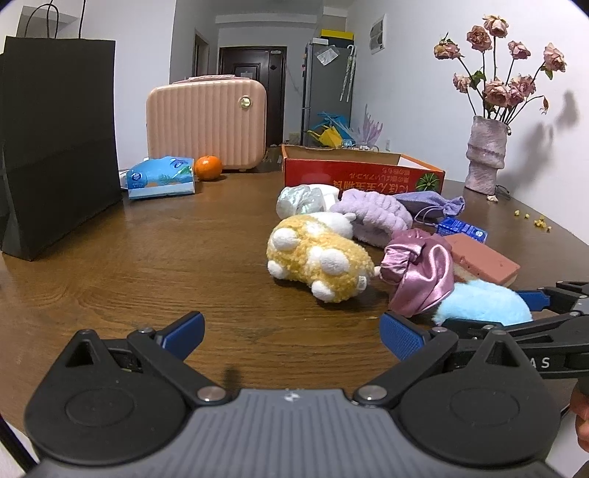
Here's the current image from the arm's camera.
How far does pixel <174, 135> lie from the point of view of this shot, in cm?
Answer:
58.6cm
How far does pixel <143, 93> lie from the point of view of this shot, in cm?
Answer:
220.8cm
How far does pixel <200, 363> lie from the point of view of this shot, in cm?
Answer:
16.7cm
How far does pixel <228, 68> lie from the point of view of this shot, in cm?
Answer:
395.4cm
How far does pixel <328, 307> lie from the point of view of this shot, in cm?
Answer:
23.0cm
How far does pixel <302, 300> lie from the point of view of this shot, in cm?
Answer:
23.6cm
